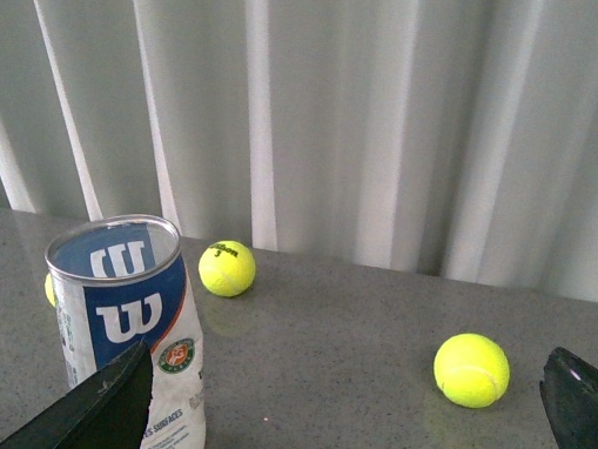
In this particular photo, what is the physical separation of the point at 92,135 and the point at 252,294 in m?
0.33

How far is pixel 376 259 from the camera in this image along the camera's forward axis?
0.66 m

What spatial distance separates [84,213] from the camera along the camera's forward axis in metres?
0.78

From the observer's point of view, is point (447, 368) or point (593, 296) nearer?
point (447, 368)

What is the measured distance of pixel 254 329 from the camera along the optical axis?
1.758 ft

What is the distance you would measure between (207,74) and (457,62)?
0.31 metres

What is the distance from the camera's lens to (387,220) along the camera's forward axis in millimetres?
622

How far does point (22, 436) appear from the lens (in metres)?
0.07

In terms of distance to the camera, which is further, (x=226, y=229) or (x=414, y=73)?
(x=226, y=229)

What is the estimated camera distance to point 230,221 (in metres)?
0.73

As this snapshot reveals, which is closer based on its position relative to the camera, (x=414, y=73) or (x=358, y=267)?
(x=414, y=73)

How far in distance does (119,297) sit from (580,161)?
21.11 inches

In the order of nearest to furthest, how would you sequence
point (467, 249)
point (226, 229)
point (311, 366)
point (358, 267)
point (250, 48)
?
point (311, 366), point (250, 48), point (467, 249), point (358, 267), point (226, 229)

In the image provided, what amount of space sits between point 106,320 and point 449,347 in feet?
1.04

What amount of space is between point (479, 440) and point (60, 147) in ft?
2.27

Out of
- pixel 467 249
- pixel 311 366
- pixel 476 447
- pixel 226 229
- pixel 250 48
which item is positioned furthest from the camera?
pixel 226 229

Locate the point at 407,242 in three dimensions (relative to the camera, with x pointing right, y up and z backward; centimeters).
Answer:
(14.8, -2.5, -64.0)

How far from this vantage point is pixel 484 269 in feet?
2.02

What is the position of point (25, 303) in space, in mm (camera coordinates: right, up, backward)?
(-339, -98, -571)

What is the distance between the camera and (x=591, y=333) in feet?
1.77

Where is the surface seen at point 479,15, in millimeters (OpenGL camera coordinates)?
(196, 225, -515)

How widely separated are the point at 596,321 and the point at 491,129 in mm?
268

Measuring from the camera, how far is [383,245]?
2.112 ft
